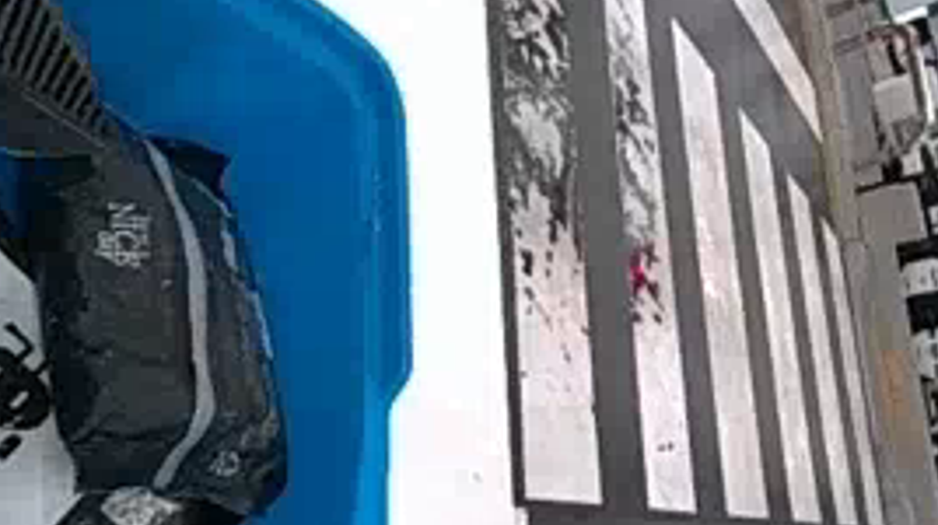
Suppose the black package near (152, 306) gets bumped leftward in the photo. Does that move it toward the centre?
no
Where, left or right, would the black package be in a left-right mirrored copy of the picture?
right
